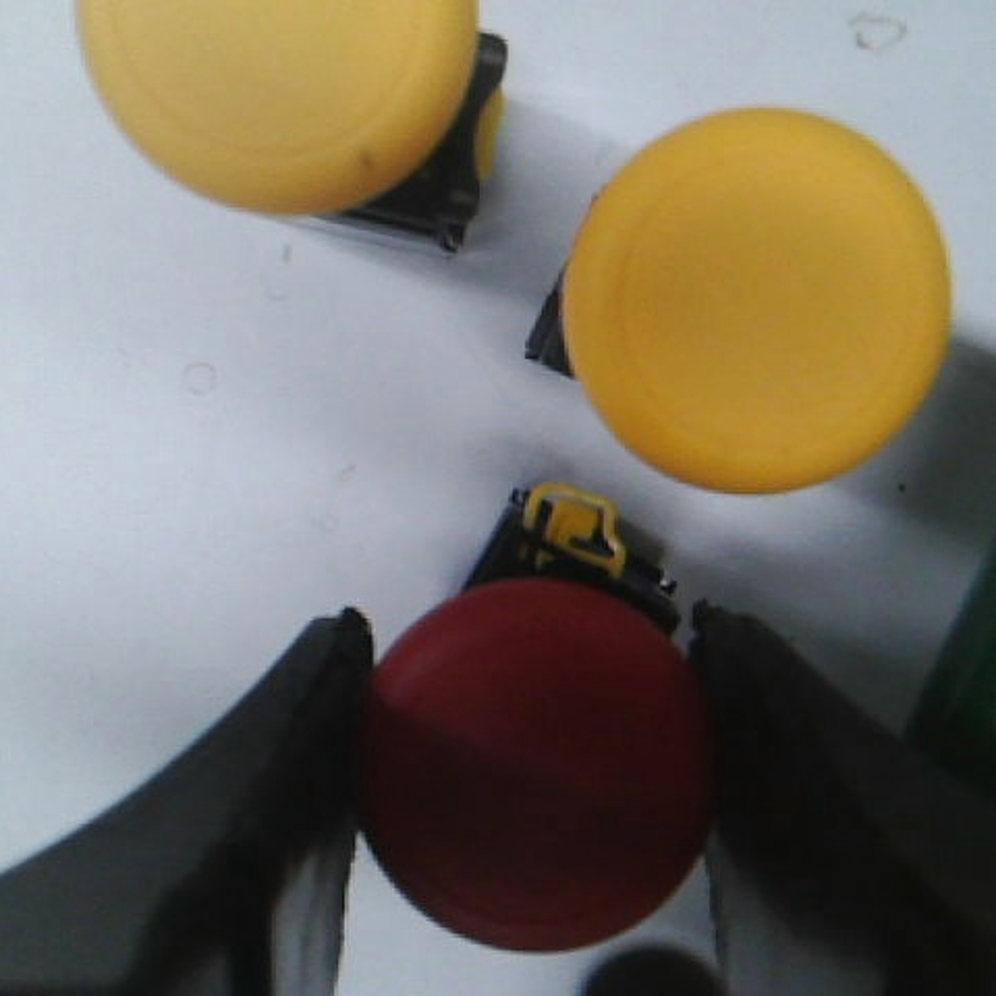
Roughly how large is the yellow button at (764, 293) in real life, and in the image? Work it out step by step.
Real size ≈ 3.7 cm
Edge pixels: (621, 437), (894, 165)
Size in the image = √((894 - 621)² + (437 - 165)²) = 385 px
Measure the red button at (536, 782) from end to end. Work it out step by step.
Real size ≈ 3.8 cm
Edge pixels: (536, 579), (536, 949)
Size in the image = 949 - 579 = 370 px
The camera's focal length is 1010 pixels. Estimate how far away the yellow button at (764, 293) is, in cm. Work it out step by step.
Distance = focal length × real size / size in the image = 1010 × 3.7 / 385 = 9.7 cm
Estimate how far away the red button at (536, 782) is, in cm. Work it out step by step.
Distance = focal length × real size / size in the image = 1010 × 3.8 / 370 = 10.4 cm
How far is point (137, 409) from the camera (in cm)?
17.5
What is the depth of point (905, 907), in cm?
6.9
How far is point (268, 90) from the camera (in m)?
0.097
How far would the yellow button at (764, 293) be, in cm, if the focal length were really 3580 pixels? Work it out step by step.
Distance = focal length × real size / size in the image = 3580 × 3.7 / 385 = 34.4 cm
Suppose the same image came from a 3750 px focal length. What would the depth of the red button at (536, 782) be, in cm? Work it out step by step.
Distance = focal length × real size / size in the image = 3750 × 3.8 / 370 = 38.5 cm
